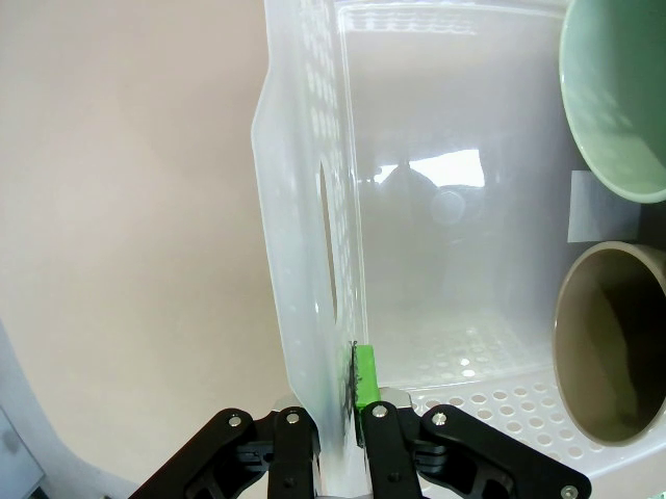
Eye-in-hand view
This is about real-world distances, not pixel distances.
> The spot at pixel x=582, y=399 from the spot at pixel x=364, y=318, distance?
~14.0 centimeters
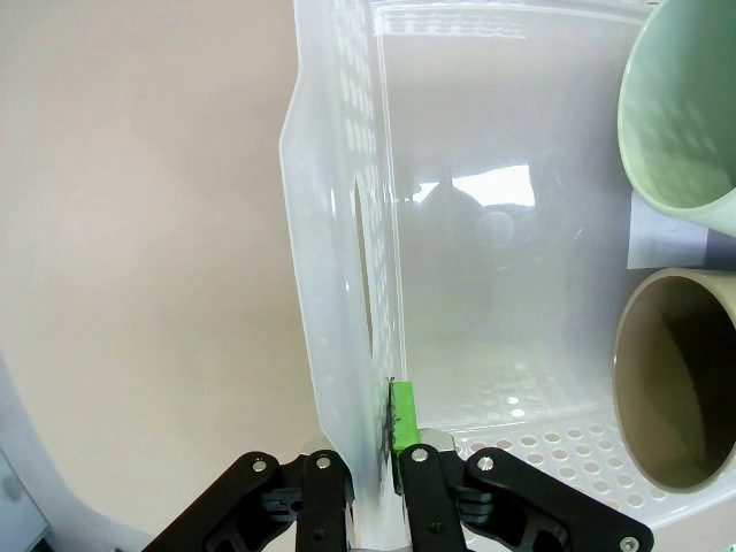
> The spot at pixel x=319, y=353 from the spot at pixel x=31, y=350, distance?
~34.9 centimeters
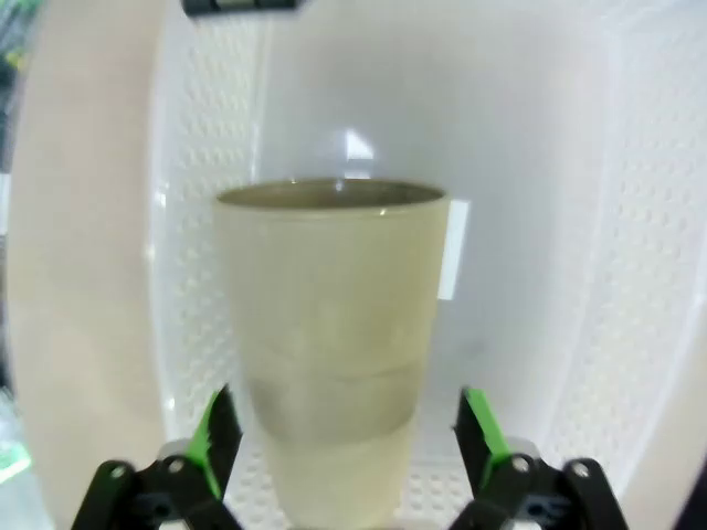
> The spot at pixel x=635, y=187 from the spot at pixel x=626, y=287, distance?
~6.1 centimeters
